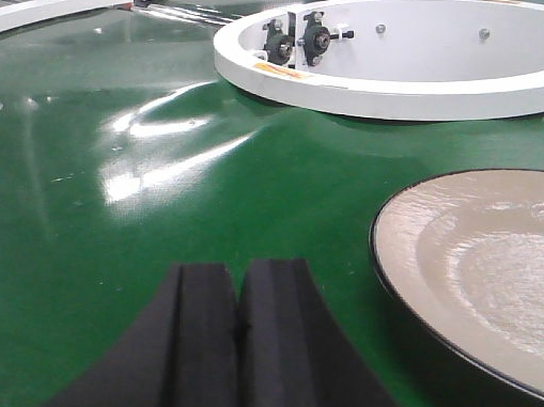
less depth (point (241,241) vs the disk located at (503,276)) = the disk located at (503,276)
closer: point (202,182) or point (90,119) = point (202,182)
depth of point (311,377) = 8.4 centimeters
point (11,401)/point (219,88) farther from lens = point (219,88)
point (534,77) distance to camera = 60.5 centimeters
